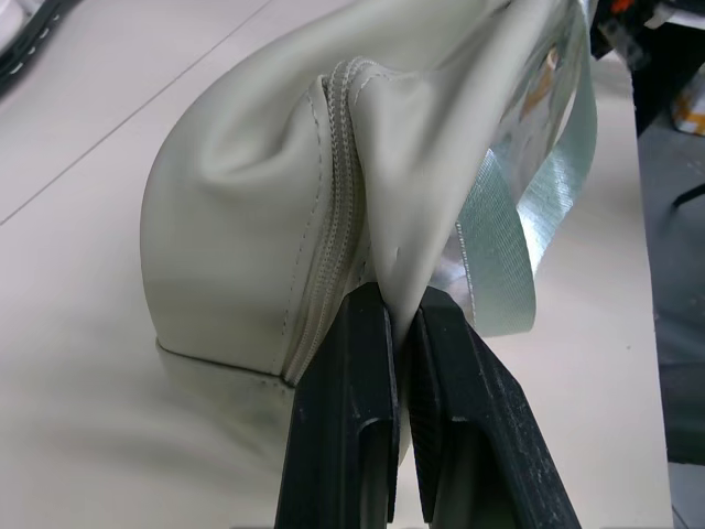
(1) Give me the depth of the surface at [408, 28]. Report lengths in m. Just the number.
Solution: 0.119
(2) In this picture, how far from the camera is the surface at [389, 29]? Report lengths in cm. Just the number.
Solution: 11.9
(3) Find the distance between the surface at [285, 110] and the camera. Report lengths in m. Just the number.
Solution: 0.107
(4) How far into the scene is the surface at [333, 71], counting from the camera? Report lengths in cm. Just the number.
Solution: 10.5
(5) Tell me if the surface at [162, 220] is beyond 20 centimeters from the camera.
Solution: no
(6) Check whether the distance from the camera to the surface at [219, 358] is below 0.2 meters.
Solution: yes
